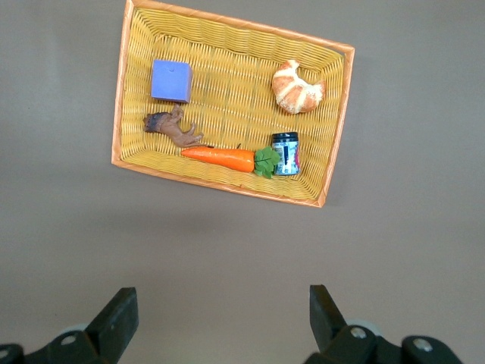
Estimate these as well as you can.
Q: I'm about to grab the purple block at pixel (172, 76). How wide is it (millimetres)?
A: Somewhere near 64 mm.
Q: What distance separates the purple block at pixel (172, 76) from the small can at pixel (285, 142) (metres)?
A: ~0.229 m
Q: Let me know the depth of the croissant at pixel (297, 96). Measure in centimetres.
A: 52.1 cm.
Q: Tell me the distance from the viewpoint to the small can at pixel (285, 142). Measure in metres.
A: Maybe 0.536 m.
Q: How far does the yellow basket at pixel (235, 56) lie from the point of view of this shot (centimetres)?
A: The yellow basket at pixel (235, 56) sits about 55.6 cm away.
